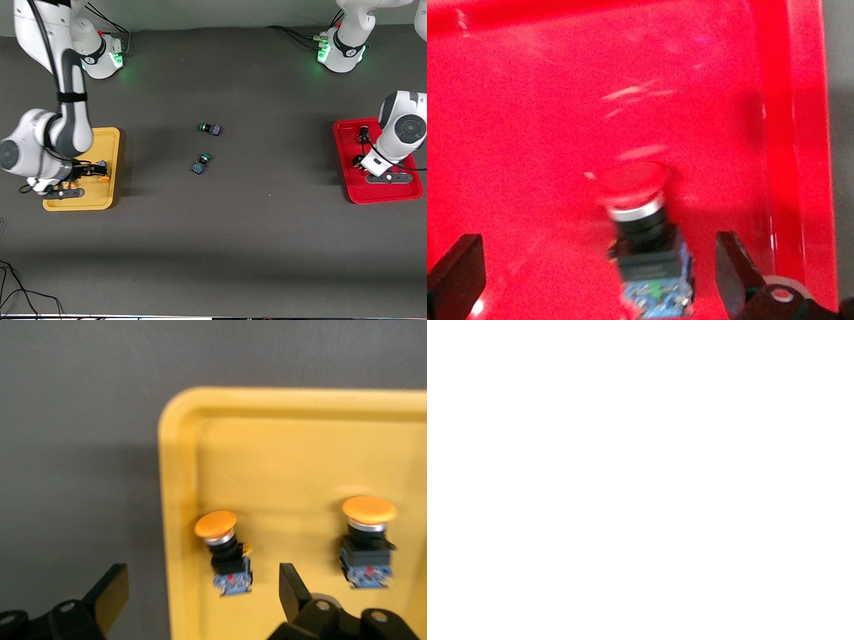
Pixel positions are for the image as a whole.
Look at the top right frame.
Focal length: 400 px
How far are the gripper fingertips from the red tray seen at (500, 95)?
11.3 centimetres
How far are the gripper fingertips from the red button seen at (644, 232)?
3.9 centimetres
